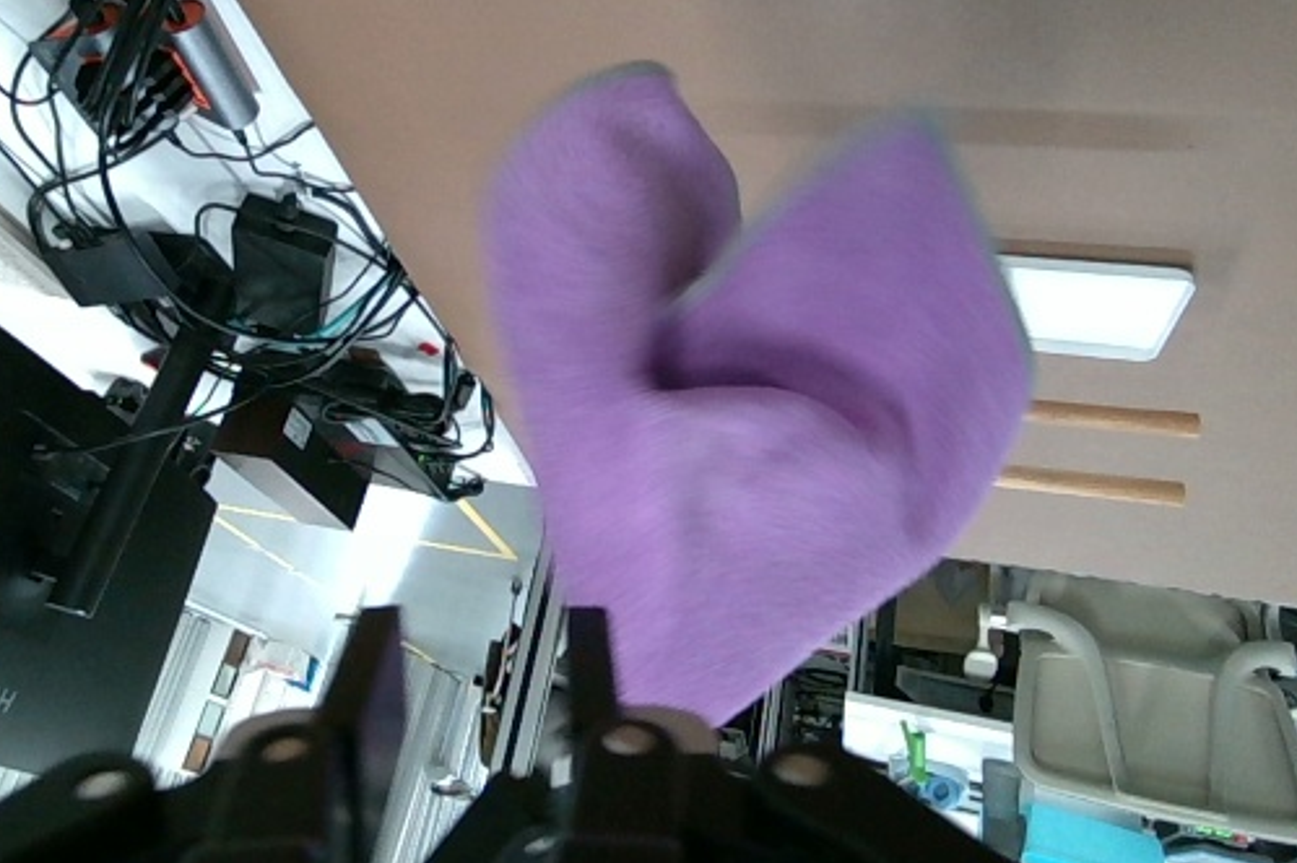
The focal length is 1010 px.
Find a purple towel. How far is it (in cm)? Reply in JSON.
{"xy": [770, 414], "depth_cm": 28.7}
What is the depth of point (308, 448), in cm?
114.0
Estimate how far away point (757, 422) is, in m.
0.287
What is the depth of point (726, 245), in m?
0.314
